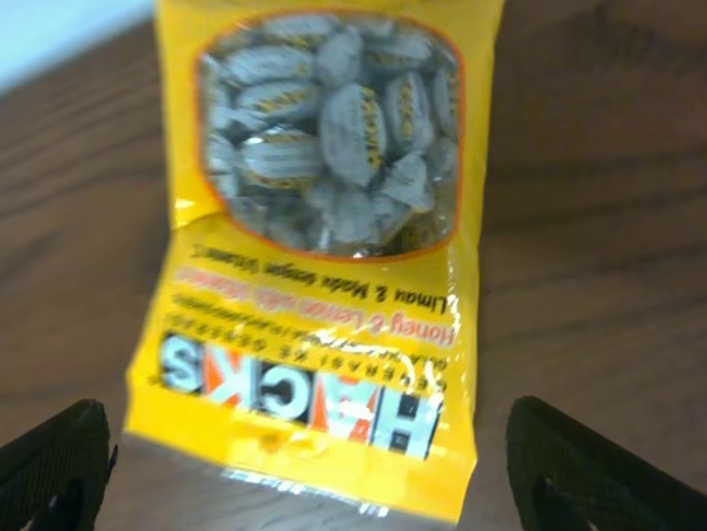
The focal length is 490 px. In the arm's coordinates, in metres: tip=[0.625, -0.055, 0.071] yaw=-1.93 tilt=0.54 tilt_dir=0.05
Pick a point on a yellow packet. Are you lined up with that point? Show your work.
Yellow packet: at (303, 370)
Where the gripper would land: (340, 387)
Offset right in the image ≈ -0.011 m
Offset up in the image ≈ 0.004 m
Image right, in the arm's axes = (cos(yaw), sin(yaw)) = (cos(-1.93), sin(-1.93)) = (-0.352, -0.936)
Image up, in the arm's axes = (-sin(yaw), cos(yaw)) = (0.936, -0.352)
Move = offset right * image right + offset up * image up = -0.011 * (-0.352, -0.936) + 0.004 * (0.936, -0.352) = (0.008, 0.009) m
Target = tip + move = (0.625, -0.055) + (0.008, 0.009) = (0.633, -0.046) m
Distance to move = sqrt(0.008^2 + 0.009^2) = 0.012 m
Lined up (within 0.02 m)? 0.012 < 0.02, so yes
